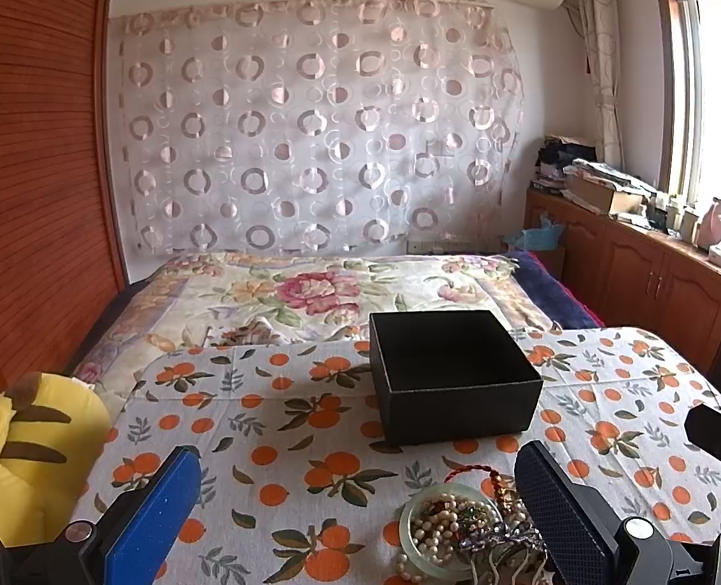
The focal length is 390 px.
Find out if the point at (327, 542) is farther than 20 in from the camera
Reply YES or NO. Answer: NO.
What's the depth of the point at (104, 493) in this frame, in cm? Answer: I'd say 23.0 cm.
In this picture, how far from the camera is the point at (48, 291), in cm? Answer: 76.4 cm or so.
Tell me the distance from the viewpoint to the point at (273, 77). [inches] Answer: I'd estimate 71.8 in.
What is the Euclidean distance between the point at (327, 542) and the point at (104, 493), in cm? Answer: approx 18.3 cm
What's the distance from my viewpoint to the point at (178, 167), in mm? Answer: 1929 mm or so.
